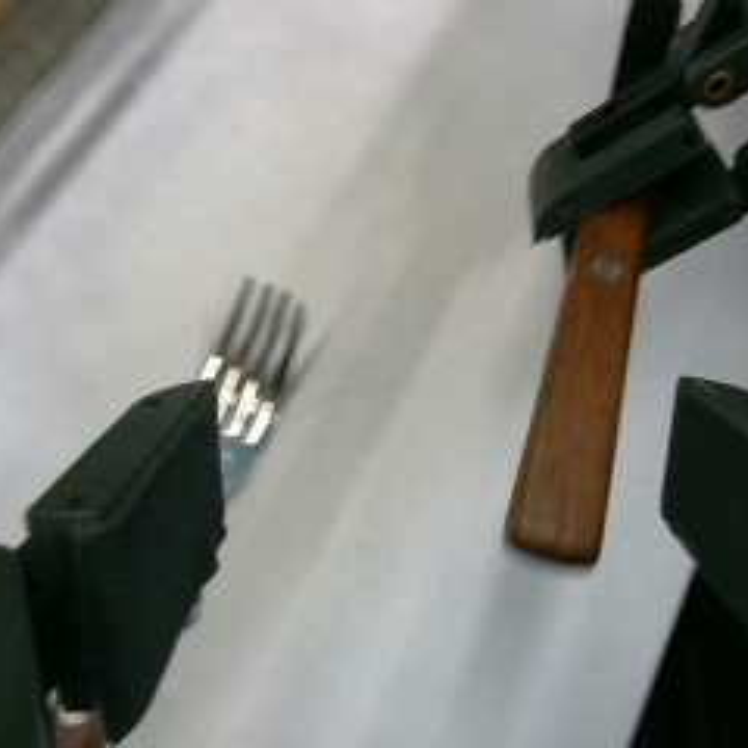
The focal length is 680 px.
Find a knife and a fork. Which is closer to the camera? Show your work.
Knife: pixel (587, 335), depth ≈ 13.4 cm
Fork: pixel (247, 366), depth ≈ 19.6 cm
Comparison: 13.4 < 19.6
Answer: knife
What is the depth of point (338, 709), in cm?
17.5
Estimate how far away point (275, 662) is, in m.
0.176
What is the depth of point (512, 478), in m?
0.198
